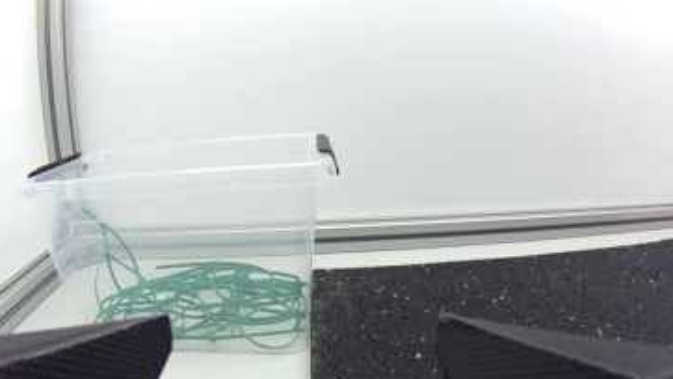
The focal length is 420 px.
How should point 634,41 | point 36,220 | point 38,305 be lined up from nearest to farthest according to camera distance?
point 38,305
point 36,220
point 634,41

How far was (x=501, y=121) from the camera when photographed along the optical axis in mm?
608

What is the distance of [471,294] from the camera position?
1.411 ft

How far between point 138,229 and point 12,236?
29.1 centimetres

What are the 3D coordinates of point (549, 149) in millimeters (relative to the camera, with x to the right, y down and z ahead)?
(346, -68, 622)

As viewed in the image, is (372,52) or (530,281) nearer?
(530,281)

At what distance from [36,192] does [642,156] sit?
2.944 ft

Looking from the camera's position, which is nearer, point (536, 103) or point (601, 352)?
point (601, 352)

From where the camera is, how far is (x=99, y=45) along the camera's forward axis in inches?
21.28

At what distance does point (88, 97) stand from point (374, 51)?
1.432 feet

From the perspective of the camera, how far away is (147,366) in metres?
0.085

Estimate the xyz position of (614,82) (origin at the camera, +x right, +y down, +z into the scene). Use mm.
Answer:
(483, -190, 600)

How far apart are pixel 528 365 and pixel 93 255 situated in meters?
0.351

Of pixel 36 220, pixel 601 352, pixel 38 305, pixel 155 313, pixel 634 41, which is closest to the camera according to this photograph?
pixel 601 352

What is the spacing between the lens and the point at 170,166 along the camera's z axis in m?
0.470

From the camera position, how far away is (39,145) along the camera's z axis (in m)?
0.508

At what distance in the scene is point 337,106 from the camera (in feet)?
1.933

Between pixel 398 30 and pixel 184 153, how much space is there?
338mm

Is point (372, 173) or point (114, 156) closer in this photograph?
point (114, 156)

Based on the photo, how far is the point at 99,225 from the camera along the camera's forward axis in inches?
12.10

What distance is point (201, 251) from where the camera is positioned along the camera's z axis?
1.065 feet

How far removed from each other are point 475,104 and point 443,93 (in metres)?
0.053

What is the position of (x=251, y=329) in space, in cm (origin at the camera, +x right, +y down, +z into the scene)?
(-7.3, 12.3, 35.0)
